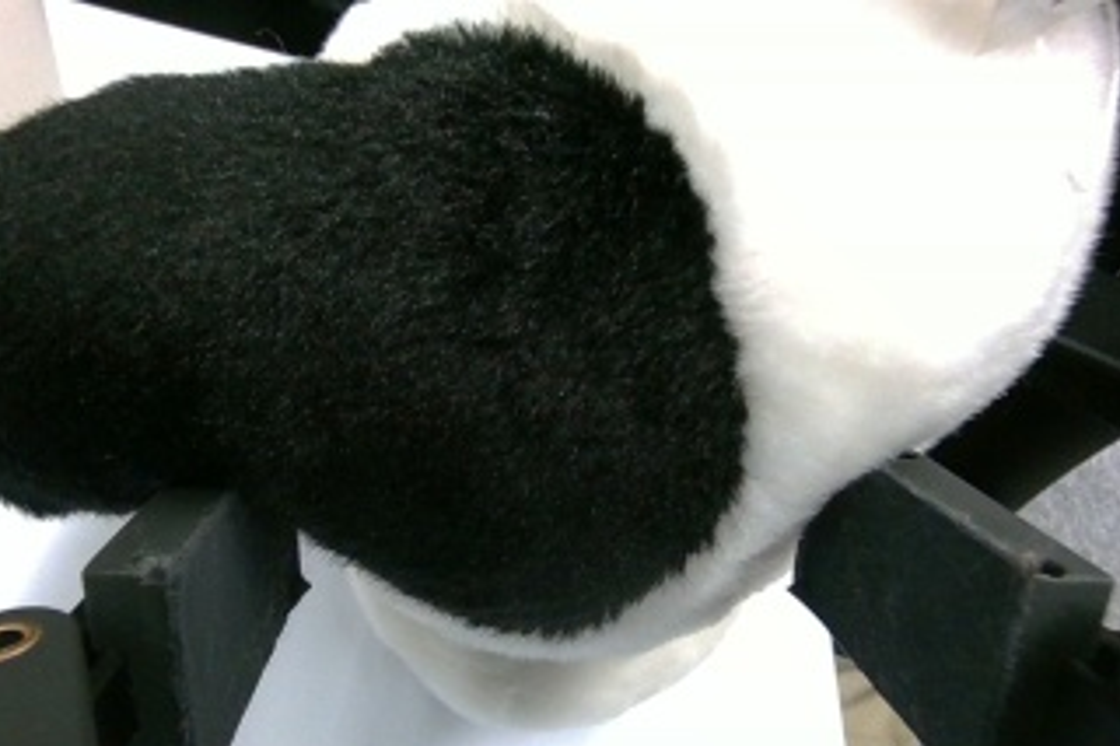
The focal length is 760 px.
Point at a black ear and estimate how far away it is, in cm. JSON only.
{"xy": [320, 285], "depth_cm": 6.8}
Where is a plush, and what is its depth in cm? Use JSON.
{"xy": [523, 285], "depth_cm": 6.9}
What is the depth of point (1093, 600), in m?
0.065
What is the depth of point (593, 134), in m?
0.069
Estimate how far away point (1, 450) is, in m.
0.075
